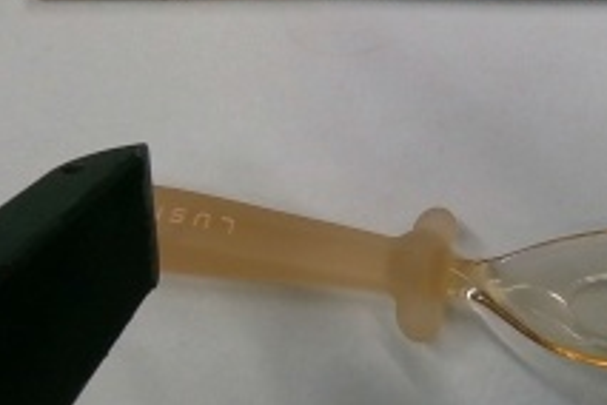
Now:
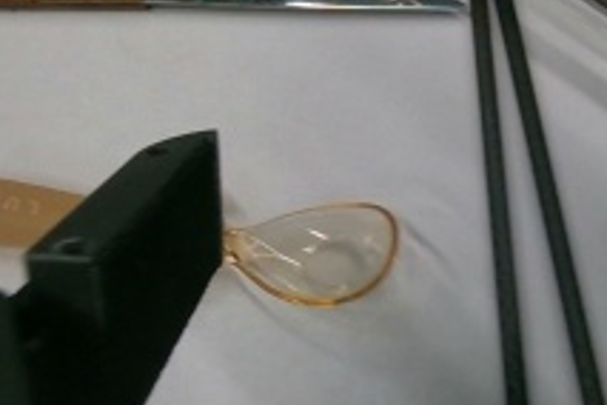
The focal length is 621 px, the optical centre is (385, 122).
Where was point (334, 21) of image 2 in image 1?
[546, 7]
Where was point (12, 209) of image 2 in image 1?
[202, 227]
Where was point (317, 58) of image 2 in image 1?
[535, 50]
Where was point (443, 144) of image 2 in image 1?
out of view
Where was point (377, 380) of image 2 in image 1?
out of view
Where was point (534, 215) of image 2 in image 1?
out of view
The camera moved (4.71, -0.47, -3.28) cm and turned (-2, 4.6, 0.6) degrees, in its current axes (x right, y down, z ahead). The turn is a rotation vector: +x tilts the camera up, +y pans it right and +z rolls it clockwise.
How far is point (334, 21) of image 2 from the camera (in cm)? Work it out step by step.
Same point in image 1: (546, 7)
Lens distortion: small
With the camera's turn undone = (546, 7) rotated by (2, -4.6, -0.6) degrees = (493, -15)
Parallax in x = 493 − 334 = 159 px
Pixels from centre = 493 − 385 = 108 px
Depth = (focal length × move right − pixels from centre × move ahead) / parallax = (621 × 4.71 − 108 × (-3.28)) / 159 = (2924.91 − (-354.24)) / 159 = 3279.15 / 159 = 20.6 cm
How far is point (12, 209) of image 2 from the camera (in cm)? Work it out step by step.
Same point in image 1: (202, 227)
Lens distortion: small
With the camera's turn undone = (202, 227) rotated by (2, -4.6, -0.6) degrees = (149, 210)
Parallax in x = 149 − 12 = 137 px
Pixels from centre = 149 − 385 = -236 px
Depth = (focal length × move right − pixels from centre × move ahead) / parallax = (621 × 4.71 − (-236) × (-3.28)) / 137 = (2924.91 − 774.08) / 137 = 2150.83 / 137 = 15.7 cm
